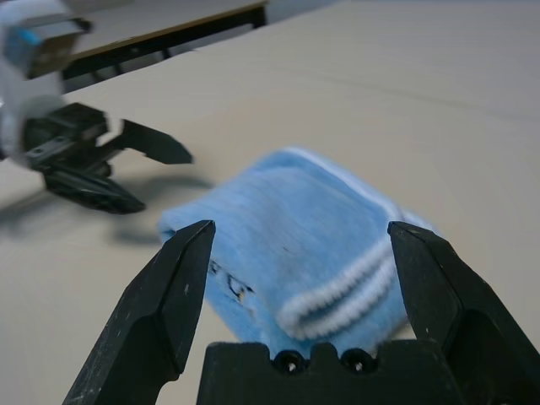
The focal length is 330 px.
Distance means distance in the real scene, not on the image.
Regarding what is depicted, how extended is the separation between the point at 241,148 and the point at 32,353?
0.832 feet

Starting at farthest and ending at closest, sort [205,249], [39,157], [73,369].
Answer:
[39,157] > [73,369] > [205,249]

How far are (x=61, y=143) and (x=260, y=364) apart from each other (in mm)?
281

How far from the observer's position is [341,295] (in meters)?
0.175

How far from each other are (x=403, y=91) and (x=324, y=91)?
106mm

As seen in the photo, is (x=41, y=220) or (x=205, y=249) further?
(x=41, y=220)

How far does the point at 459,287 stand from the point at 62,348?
0.216 metres

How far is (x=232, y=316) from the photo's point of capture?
0.654 ft

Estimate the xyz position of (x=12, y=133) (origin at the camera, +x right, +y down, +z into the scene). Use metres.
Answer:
(-0.210, -0.058, 0.272)

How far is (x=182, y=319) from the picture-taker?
0.300ft

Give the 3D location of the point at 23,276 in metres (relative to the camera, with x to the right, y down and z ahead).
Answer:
(-0.184, 0.055, 0.249)

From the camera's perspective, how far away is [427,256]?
0.305 ft

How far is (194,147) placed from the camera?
0.381 meters

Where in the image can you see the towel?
[295, 229]

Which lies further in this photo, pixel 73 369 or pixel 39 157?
pixel 39 157

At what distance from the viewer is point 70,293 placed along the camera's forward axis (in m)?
0.231

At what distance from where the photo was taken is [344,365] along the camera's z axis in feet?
0.209

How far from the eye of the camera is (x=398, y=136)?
0.353 m
